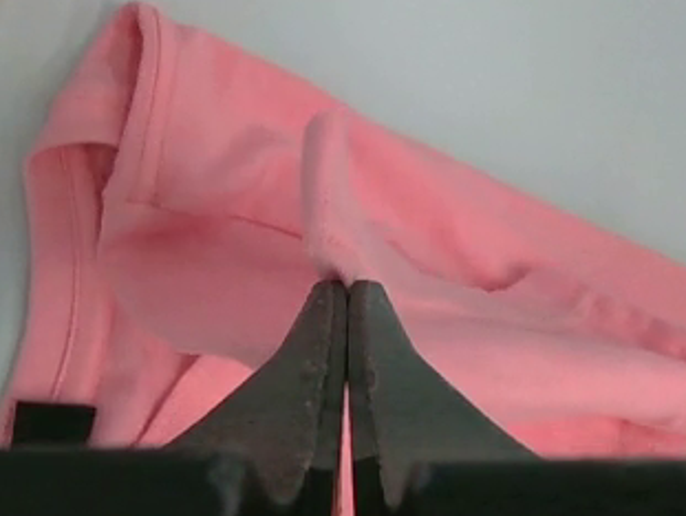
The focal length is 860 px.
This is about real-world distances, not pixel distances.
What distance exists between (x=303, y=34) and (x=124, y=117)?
78mm

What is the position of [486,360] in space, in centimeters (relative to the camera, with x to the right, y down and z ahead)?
(4.5, 3.2, 27.6)

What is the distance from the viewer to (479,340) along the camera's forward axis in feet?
0.917

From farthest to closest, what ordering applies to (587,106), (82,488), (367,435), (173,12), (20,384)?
1. (587,106)
2. (173,12)
3. (20,384)
4. (367,435)
5. (82,488)

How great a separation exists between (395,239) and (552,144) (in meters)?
0.083

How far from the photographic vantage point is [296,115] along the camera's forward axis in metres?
0.279

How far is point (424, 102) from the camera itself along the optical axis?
0.310m

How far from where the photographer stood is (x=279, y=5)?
29.6 centimetres

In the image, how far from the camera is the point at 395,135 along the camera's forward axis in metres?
0.298

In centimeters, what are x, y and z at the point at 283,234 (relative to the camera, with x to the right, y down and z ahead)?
(-1.9, -0.8, 26.8)

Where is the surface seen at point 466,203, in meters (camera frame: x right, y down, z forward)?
(0.043, -0.020, 0.300)

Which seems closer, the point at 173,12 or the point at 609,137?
the point at 173,12

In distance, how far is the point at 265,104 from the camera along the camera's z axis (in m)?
0.274

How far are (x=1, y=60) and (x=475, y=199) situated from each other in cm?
16.2

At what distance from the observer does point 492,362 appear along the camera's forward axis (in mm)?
277

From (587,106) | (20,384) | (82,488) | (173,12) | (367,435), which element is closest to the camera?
(82,488)

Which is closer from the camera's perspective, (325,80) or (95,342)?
(95,342)

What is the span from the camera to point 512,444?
0.081 metres

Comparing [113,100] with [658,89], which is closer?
[113,100]

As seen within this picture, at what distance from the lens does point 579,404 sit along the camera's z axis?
0.292m

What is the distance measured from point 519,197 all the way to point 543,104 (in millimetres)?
45

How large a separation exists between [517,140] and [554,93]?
0.098 ft

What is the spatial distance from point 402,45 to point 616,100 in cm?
9.9
